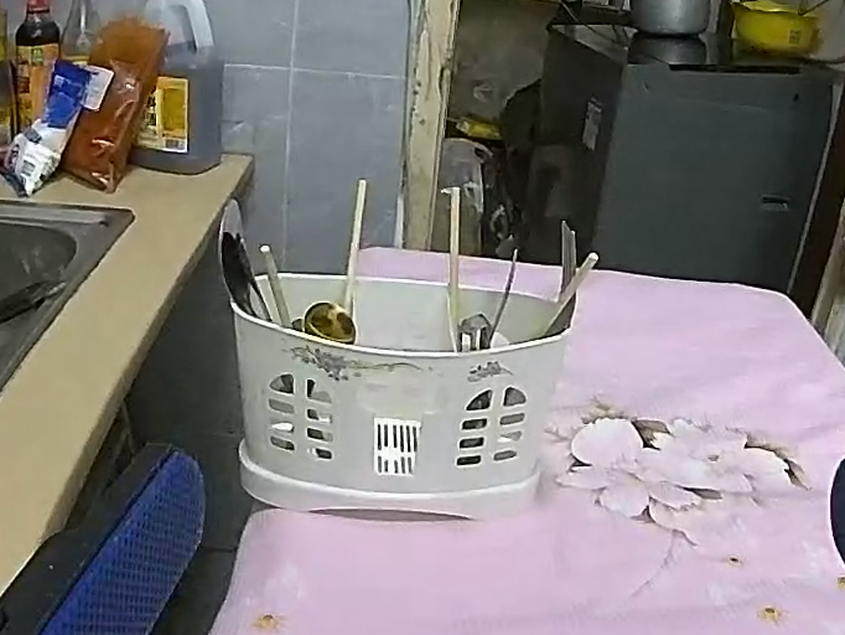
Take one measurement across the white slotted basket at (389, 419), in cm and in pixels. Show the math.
True span ≈ 17.6 cm
Edges: (242, 390), (550, 402)
Apparent span = √((550 − 242)² + (402 − 390)²) = 308 px
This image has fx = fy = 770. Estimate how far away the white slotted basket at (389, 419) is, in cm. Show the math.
Distance from the camera = focal length × true span ÷ apparent span = 770 × 17.6 ÷ 308 = 44.0 cm
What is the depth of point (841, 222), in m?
1.20
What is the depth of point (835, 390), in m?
0.64
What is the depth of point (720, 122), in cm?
145.8
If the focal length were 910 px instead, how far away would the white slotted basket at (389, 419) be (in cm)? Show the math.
Distance from the camera = focal length × true span ÷ apparent span = 910 × 17.6 ÷ 308 = 52.0 cm
